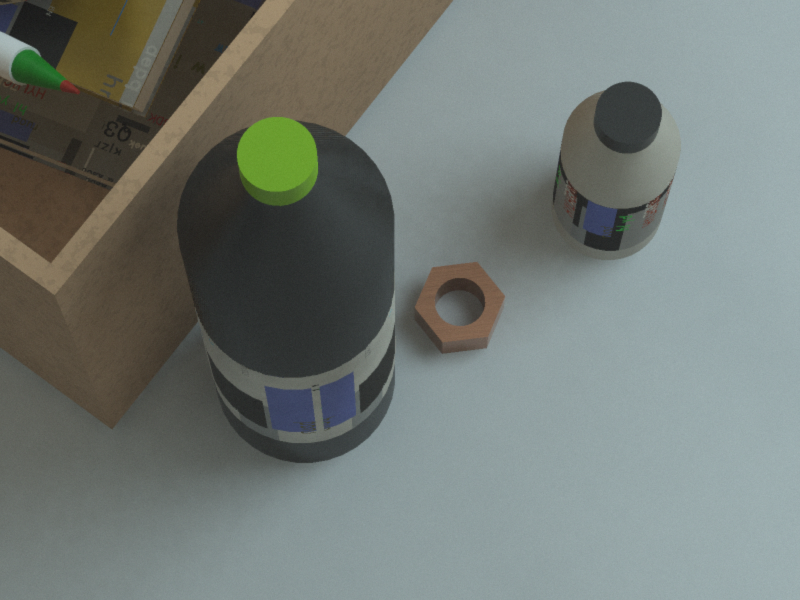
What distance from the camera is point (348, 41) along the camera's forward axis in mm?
1202

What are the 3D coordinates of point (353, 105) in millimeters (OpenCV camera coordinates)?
(-23, -96, 1282)

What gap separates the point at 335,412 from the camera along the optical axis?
46.45 inches

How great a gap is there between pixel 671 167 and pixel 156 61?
9.58 inches

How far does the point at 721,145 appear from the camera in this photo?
1.307 metres

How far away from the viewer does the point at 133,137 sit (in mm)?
1286

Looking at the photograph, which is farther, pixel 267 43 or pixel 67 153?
pixel 67 153

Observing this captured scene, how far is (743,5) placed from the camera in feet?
4.363

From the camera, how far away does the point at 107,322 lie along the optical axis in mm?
1141

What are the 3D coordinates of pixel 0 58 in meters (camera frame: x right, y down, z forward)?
(-0.178, -0.108, 1.160)

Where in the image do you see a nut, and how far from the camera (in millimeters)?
(469, 283), 1271 millimeters

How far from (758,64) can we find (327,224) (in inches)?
15.24

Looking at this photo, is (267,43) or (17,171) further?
(17,171)

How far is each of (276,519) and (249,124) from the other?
212mm

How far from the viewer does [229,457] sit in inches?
49.60

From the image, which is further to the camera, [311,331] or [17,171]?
[17,171]

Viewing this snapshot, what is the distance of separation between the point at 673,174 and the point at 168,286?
0.790ft

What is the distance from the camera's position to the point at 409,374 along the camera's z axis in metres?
1.272
